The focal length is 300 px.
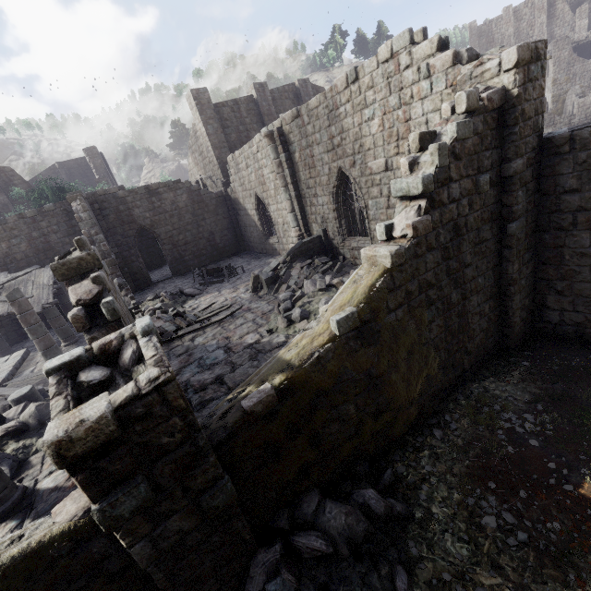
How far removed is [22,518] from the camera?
5355 mm

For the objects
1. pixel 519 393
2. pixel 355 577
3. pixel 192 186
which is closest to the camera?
pixel 355 577

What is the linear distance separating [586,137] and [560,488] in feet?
24.4

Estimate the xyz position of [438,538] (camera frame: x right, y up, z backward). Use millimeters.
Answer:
(2444, -4169, -5062)

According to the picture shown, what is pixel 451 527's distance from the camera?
16.9 feet

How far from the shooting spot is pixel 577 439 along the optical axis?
603cm

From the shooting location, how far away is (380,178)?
10.4 m

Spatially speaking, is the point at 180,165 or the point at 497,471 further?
the point at 180,165

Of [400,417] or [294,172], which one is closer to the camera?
[400,417]

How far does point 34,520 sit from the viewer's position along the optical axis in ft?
17.1

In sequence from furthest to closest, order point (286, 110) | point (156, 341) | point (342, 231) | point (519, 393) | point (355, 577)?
point (286, 110) > point (342, 231) > point (519, 393) > point (355, 577) > point (156, 341)

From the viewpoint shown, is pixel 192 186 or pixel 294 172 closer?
pixel 294 172

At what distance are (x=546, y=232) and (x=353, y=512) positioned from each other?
27.6 feet

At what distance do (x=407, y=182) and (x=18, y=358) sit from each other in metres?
17.4

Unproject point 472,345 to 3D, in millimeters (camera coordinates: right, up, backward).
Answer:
(4797, -1365, -8016)

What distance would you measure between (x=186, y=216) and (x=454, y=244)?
1979cm

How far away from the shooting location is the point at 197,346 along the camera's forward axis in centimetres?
996

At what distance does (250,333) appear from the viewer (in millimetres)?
9789

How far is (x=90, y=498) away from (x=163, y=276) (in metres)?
22.6

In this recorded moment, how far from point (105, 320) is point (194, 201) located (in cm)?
1903

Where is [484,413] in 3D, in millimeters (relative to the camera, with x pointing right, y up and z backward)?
(4501, -2806, -7043)

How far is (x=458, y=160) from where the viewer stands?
629 centimetres

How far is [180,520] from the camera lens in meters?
3.96
